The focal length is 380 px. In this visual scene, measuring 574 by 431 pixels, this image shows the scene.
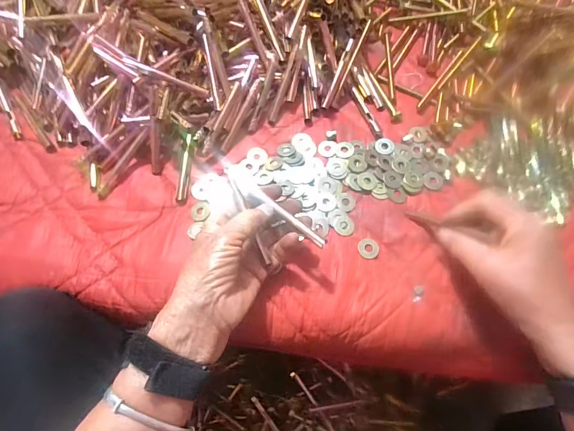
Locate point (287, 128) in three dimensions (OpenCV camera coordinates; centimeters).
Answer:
(0.1, -10.3, 44.4)

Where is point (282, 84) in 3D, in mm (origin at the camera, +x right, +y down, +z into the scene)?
(-6, -152, 438)

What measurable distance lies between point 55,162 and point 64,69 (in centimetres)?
9.9

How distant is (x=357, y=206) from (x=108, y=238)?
0.849ft

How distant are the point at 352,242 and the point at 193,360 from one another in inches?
7.55

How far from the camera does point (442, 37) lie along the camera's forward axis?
1.652ft

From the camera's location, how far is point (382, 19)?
0.52m

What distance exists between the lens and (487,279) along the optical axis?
0.988 ft

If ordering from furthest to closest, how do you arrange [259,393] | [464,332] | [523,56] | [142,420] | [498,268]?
[259,393] → [523,56] → [464,332] → [498,268] → [142,420]

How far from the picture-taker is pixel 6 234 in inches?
14.62

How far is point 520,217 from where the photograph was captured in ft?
0.98

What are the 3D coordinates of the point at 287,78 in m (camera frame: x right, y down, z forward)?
(0.000, -0.160, 0.439)

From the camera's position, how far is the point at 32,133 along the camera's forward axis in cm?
41.5

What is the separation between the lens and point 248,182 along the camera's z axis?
404 mm

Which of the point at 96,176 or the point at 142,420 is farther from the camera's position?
the point at 96,176

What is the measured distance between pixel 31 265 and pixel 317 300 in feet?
0.90

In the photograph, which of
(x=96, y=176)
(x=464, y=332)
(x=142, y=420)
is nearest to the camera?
(x=142, y=420)

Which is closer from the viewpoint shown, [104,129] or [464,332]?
[464,332]

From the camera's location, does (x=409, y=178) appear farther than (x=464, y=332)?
Yes

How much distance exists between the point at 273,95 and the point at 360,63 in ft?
0.40

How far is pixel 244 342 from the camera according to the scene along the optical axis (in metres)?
0.36

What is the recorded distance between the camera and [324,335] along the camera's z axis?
0.36m

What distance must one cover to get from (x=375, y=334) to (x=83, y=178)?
1.127ft
